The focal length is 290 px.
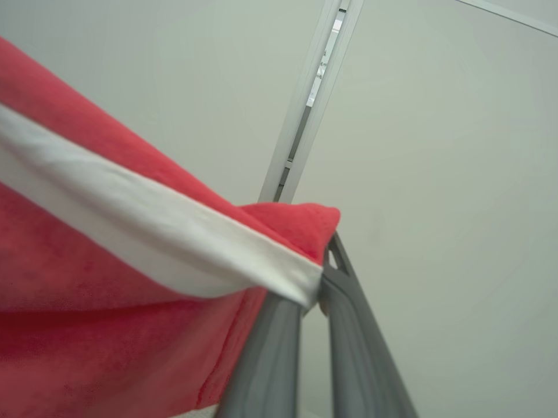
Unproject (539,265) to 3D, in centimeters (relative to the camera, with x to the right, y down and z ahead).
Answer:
(62.2, 13.5, 62.0)

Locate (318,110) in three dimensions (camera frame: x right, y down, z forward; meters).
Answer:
(0.101, -0.246, 0.707)

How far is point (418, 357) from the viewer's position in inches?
27.05

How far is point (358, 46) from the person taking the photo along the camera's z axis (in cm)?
68.2

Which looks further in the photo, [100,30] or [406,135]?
[100,30]

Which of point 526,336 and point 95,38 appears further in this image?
point 95,38

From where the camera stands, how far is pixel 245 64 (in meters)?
0.737

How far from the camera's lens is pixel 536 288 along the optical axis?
623mm

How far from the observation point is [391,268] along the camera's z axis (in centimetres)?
69.1

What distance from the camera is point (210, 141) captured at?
76.8 centimetres

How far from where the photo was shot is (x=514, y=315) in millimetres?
636

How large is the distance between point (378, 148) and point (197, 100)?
48.3 cm

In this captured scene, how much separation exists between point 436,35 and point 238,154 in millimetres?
565

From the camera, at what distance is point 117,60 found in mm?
806

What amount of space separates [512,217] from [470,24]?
47.2 cm

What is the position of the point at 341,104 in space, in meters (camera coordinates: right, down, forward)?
(0.156, -0.257, 0.697)

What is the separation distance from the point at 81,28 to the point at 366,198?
0.912 metres

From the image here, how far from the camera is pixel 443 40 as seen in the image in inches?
25.26

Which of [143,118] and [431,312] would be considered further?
[143,118]

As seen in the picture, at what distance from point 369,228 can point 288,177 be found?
0.793 feet

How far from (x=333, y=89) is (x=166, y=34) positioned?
18.41 inches
